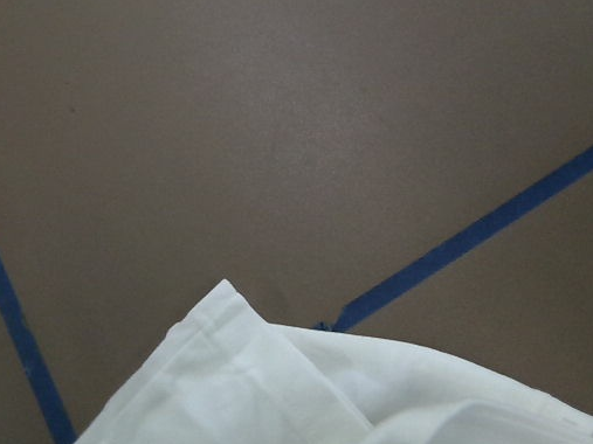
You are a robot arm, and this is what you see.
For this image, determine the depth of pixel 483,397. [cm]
about 21.4 cm
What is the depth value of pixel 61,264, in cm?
about 27.8 cm
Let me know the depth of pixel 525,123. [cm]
about 28.1 cm
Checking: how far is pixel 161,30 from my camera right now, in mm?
about 329 mm
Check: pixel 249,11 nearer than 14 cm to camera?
nope
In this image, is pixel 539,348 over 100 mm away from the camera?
yep
